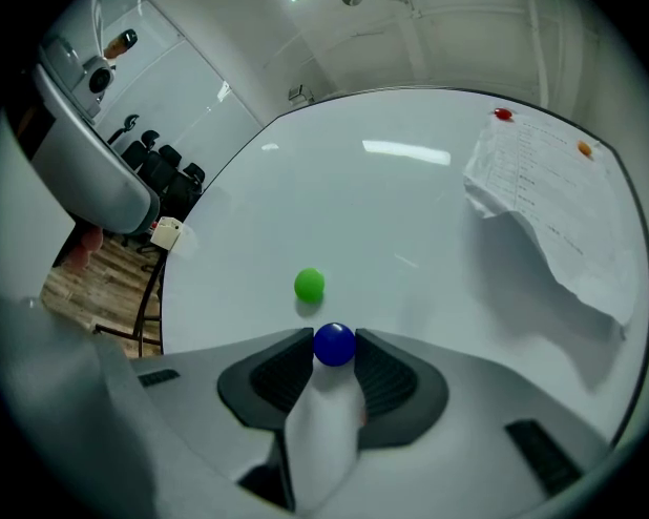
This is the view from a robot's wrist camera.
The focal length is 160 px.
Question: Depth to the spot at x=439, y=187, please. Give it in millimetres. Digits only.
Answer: 117

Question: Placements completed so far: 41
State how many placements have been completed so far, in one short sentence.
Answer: So far, 41 placements have been completed.

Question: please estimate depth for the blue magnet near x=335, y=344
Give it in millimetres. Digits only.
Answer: 108

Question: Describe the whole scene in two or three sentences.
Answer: A gripper holds a round blue object in front of a glossy white board, with a round green object on the board nearby. A wrinkled sheet of paper hangs at the upper right, held by small red and orange pieces. On the left, some black chairs and a wood-look floor are visible in the background.

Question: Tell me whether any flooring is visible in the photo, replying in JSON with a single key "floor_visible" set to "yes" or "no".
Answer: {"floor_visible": "yes"}

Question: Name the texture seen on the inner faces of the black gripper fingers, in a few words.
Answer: Ridged, with parallel grooves

